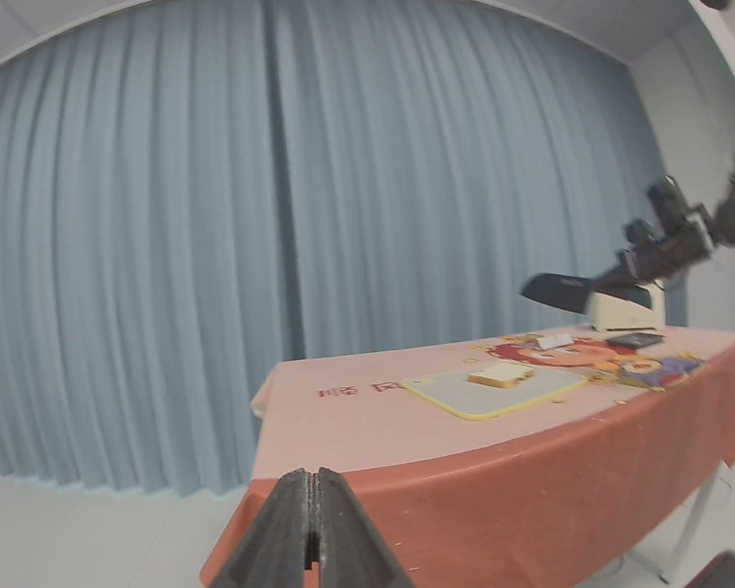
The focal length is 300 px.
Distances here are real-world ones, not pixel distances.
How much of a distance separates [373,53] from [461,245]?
1059 millimetres

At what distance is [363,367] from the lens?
66.4cm

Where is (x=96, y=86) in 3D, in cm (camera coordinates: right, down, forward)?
(-129.6, -113.0, 98.0)

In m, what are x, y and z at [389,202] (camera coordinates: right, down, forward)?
(0.103, -0.398, 1.319)

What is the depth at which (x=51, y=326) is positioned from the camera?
35.18 inches

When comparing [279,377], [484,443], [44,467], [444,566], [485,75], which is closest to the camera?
[444,566]

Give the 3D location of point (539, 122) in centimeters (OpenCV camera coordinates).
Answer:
(101.7, -98.3, 155.5)

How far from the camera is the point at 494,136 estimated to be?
146.4 cm

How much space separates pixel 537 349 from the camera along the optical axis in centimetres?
69.0

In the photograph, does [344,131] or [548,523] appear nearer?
[548,523]

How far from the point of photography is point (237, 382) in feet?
3.715

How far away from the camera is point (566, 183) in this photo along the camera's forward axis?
1572mm

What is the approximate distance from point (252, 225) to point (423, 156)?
0.833 metres

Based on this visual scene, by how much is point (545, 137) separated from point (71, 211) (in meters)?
2.468

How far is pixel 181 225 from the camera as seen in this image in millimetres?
1095

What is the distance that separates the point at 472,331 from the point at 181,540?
5.001 ft

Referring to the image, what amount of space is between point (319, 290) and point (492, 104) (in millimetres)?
1359

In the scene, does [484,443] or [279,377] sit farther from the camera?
[279,377]

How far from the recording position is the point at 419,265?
52.99 inches

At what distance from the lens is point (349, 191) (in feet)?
4.205

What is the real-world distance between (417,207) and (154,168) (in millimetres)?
1187

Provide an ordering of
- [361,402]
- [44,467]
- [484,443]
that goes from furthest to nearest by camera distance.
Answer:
[44,467]
[361,402]
[484,443]
